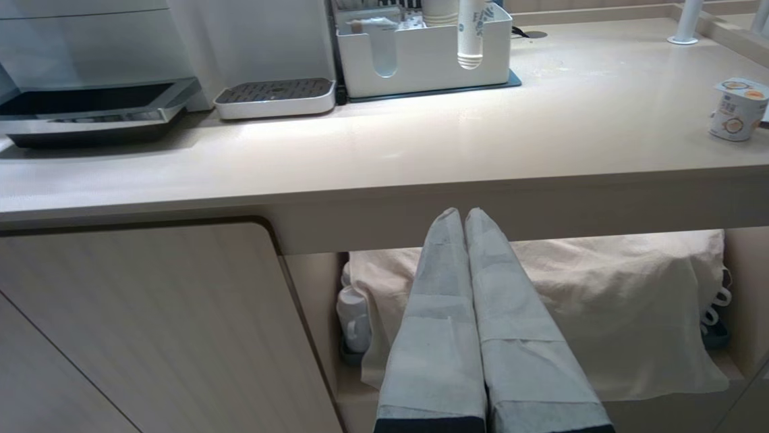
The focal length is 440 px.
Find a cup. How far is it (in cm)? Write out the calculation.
Location: (736, 111)
Endpoints: (731, 141), (751, 80)
Apparent size = √((751 − 731)² + (141 − 80)²) = 64 px
True size ≈ 7.7 cm
Depth = focal length × true size / apparent size = 440 × 7.7 / 64 = 52.9 cm
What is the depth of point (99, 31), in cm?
65.5
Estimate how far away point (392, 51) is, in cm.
70.6
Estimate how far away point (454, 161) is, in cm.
57.3
